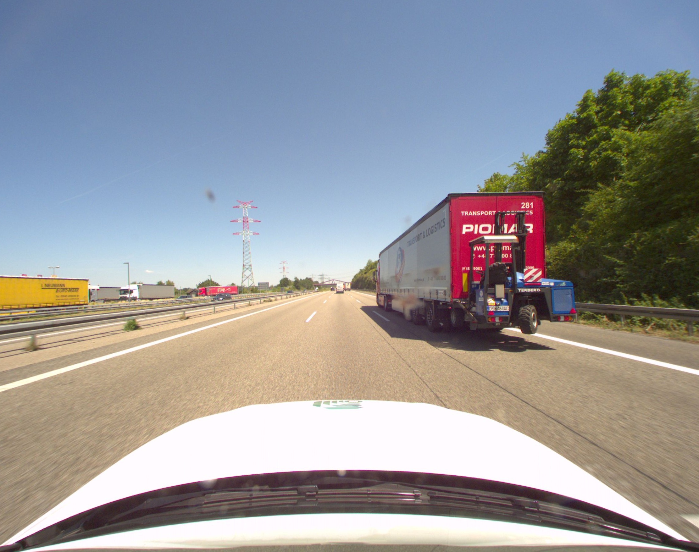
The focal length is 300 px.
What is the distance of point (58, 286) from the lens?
30309mm

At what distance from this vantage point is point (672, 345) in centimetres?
768

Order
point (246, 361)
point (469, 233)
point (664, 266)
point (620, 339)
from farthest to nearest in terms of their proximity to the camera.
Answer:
point (664, 266) > point (620, 339) > point (469, 233) > point (246, 361)

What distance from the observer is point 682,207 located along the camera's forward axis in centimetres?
1363

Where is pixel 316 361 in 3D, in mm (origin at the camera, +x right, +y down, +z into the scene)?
(-701, 1755, 6208)

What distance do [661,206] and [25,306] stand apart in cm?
4584

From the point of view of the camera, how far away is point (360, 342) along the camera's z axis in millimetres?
8519

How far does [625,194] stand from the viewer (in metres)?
15.4

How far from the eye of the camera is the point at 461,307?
8.95 m

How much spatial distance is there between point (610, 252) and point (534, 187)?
10985mm

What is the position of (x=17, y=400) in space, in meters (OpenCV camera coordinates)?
(-4.77, 1.76, 4.08)

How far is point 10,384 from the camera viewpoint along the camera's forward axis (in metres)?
4.65

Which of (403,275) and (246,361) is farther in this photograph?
(403,275)

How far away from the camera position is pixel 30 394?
4217 mm

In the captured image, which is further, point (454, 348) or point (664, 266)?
point (664, 266)

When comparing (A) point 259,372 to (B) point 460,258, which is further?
(B) point 460,258

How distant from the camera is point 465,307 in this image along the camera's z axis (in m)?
8.96

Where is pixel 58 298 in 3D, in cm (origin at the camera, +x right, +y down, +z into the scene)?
(-3044, 236, 3021)

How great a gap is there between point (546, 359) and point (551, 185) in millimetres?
4050

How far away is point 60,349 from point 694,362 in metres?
14.3

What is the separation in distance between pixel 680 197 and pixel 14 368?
21.9 m

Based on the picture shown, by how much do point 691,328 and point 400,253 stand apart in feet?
33.3

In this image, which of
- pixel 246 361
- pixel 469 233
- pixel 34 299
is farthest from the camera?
pixel 34 299
